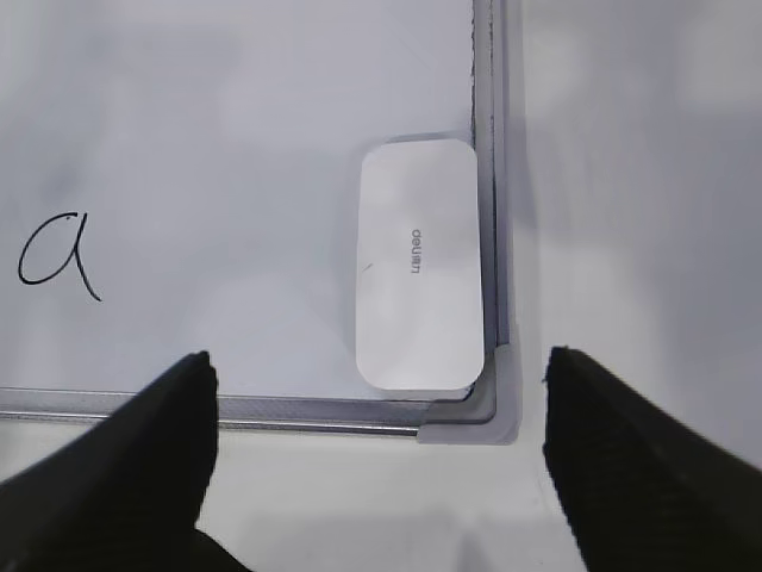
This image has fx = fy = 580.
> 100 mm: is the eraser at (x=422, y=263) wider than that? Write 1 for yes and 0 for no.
0
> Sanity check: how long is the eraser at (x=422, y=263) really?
142 mm
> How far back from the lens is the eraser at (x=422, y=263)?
316 mm
